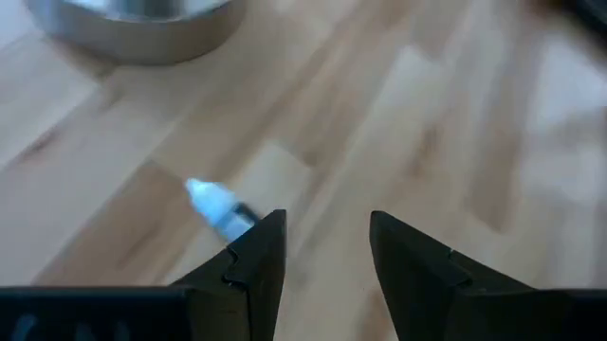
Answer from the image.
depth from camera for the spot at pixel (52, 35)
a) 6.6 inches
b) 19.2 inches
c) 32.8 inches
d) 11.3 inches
a)
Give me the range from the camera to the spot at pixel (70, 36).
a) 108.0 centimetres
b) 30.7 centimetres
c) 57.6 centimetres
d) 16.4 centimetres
d)
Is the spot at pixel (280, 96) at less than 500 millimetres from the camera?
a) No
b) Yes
b)
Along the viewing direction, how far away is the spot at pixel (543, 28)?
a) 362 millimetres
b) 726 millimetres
a)
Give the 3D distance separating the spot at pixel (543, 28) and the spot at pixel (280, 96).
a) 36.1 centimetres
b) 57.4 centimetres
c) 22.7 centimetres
a)
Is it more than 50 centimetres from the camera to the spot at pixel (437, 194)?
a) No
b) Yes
a)
